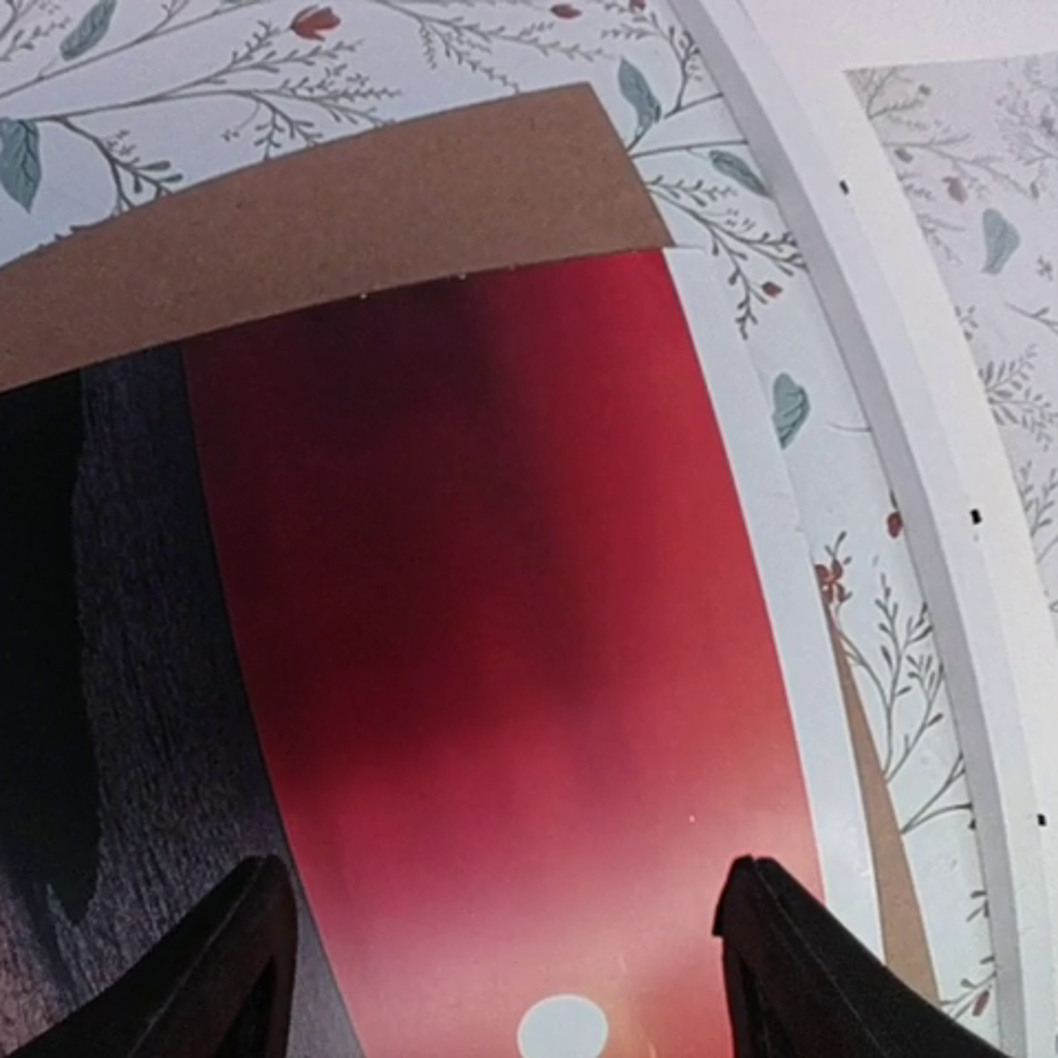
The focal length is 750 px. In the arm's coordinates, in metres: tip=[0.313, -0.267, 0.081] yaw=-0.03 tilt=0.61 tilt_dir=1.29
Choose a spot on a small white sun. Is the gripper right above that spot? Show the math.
Small white sun: pixel (565, 1026)
Spot straight below the gripper: (453, 785)
Gap right in the image ≈ 0.028 m
Gap up in the image ≈ -0.068 m
Image right, in the arm's axes = (cos(yaw), sin(yaw)) = (cos(-0.03), sin(-0.03)) = (1.000, -0.030)
Image up, in the arm's axes = (-sin(yaw), cos(yaw)) = (0.030, 1.000)
Move = gap right * image right + gap up * image up = 0.028 * (1.000, -0.030) + (-0.068) * (0.030, 1.000) = (0.026, -0.069) m
New position = tip + move = (0.313, -0.267) + (0.026, -0.069) = (0.339, -0.336) m
Length of the move = sqrt(0.026^2 + (-0.069)^2) = 0.074 m
Lined up (within 0.02 m)? 0.074 >= 0.02, so no
